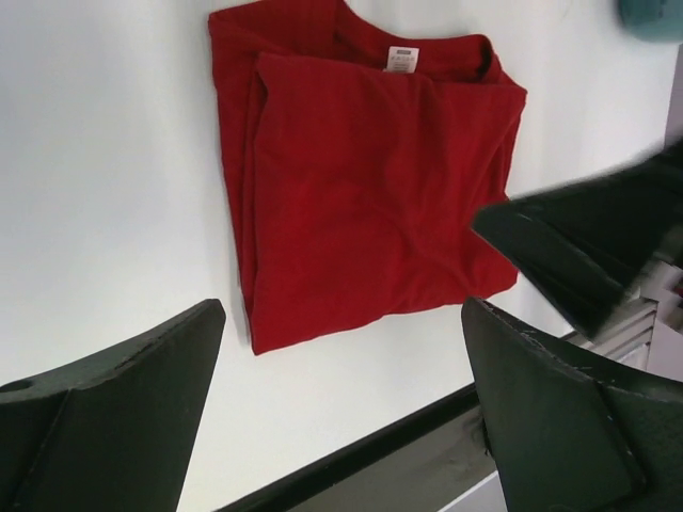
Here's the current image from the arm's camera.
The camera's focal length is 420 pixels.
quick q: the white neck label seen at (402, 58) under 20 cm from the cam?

no

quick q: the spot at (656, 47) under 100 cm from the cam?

yes

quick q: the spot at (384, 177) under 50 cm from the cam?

yes

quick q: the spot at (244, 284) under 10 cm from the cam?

no

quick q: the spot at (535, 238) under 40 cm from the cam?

yes

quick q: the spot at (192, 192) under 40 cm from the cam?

yes

